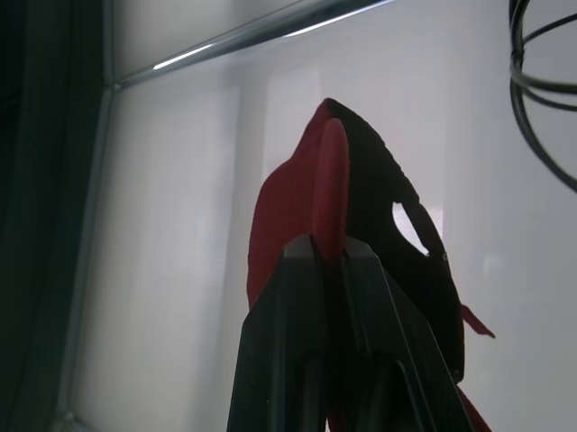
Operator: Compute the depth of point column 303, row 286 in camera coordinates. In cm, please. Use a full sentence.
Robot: The range from the camera to point column 303, row 286 is 6.9 cm.
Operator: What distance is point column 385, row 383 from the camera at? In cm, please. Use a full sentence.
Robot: Seen from the camera, point column 385, row 383 lies at a depth of 6.2 cm.
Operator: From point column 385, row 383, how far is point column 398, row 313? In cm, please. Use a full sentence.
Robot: The segment joining point column 385, row 383 and point column 398, row 313 has a length of 1.3 cm.
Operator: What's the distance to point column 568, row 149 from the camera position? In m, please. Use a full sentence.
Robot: The distance between the lens and point column 568, row 149 is 0.210 m.
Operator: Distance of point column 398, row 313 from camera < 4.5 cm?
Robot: no
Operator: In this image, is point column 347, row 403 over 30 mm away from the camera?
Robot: yes
